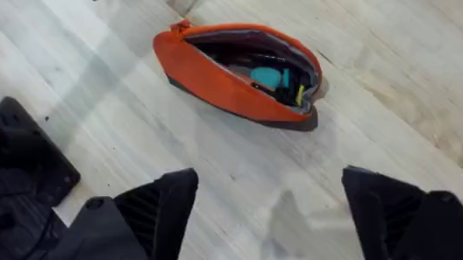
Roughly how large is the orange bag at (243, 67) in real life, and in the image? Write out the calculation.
Real size ≈ 21.2 cm
Edges: (156, 36), (314, 93)
Size in pixels = √((314 − 156)² + (93 − 36)²) = 168 px
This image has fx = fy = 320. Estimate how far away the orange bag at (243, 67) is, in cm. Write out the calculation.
Depth = focal length × real size ÷ size in pixels = 320 × 21.2 ÷ 168 = 40.4 cm
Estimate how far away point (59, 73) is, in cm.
52.6
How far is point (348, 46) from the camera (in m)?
0.437
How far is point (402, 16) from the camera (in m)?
0.427
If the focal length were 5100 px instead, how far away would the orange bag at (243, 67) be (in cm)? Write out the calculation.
Depth = focal length × real size ÷ size in pixels = 5100 × 21.2 ÷ 168 = 643.6 cm
